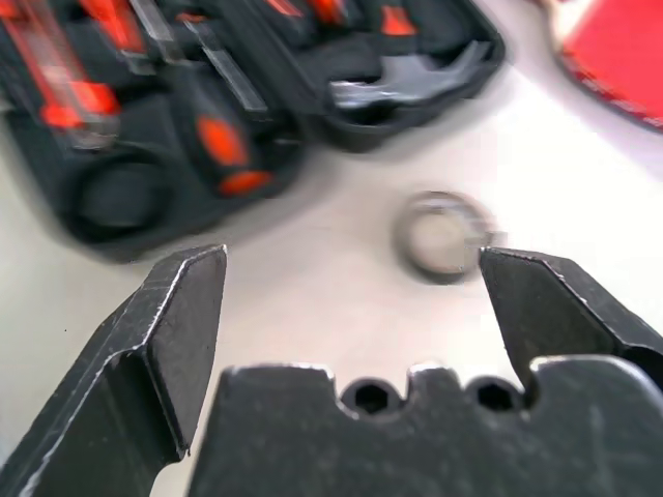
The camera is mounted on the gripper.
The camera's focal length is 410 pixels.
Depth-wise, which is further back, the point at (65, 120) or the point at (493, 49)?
The point at (493, 49)

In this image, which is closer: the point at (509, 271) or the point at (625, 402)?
The point at (625, 402)

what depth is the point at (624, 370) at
2.0 in

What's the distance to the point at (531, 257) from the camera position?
3.2 in

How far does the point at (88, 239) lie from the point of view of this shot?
7.4 in

